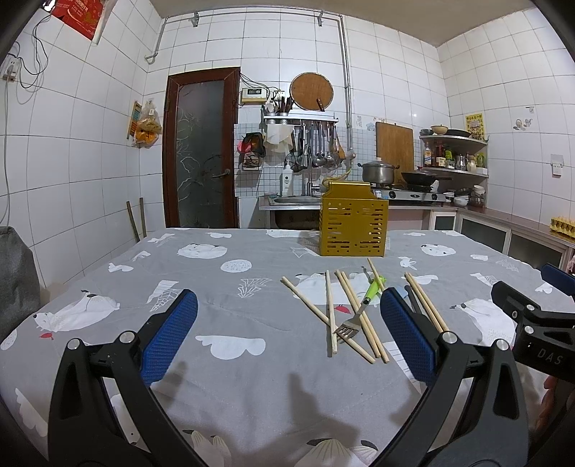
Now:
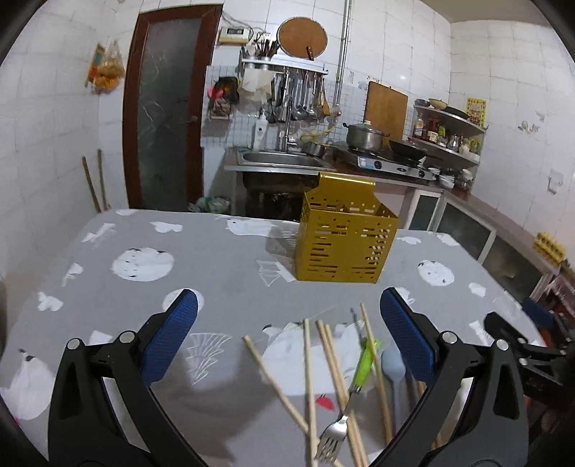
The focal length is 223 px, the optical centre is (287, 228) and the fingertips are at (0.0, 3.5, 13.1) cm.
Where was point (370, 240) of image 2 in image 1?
[370, 218]
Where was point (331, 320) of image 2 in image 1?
[346, 271]
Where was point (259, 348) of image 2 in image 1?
[293, 283]
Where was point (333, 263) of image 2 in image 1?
[345, 239]
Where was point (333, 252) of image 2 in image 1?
[344, 230]
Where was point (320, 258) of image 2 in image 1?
[335, 235]
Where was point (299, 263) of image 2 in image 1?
[321, 245]
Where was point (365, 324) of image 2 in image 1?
[373, 271]
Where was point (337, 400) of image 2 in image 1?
[352, 307]
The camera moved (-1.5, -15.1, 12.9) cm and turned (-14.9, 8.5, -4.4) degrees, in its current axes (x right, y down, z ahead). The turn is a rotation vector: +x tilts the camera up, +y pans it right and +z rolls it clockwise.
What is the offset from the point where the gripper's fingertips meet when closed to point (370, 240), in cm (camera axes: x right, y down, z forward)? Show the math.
Match in image 1: (370, 218)
Lens distortion: small
With the camera's turn undone = (370, 218) rotated by (14.9, -8.5, 4.4) degrees = (339, 165)
Parallax in y = 165 - 240 = -75 px
Pixels from centre = 165 - 228 = -63 px
Depth = (focal length · move down - pixels from centre · move ahead) / parallax = (223 · (-15.1) - (-63) · 12.9) / (-75) = (-3367.3 - (-812.7)) / (-75) = -2554.6 / (-75) = 34.1 cm
Right of the camera ≈ 13.4 cm
Down from the camera ≈ 1.8 cm
From the fingertips = (right, down, depth) - fingertips = (13.4, 1.8, 34.1) - (0.0, 3.5, 13.1) = (13.4, -1.7, 21.0) cm
Between the fingers? no
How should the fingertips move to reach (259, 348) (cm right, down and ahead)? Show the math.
Match in image 1: (293, 283)
Lens distortion: too large to triangulate
Estimated depth ≈ 24.0 cm
Right of the camera ≈ -3.4 cm
Down from the camera ≈ 14.5 cm
From the fingertips = (right, down, depth) - fingertips = (-3.4, 14.5, 24.0) - (0.0, 3.5, 13.1) = (-3.4, 11.0, 10.9) cm
Between the fingers? no
